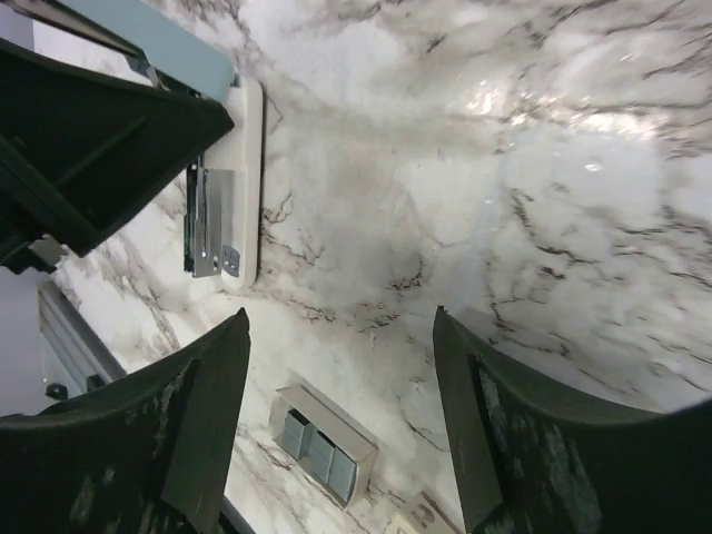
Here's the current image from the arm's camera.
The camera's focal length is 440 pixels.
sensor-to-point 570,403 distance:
7.5 cm
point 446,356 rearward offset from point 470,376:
2.8 cm
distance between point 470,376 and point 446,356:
2.8 cm
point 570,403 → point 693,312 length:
6.1 cm
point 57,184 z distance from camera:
14.4 cm
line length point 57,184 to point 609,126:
17.0 cm
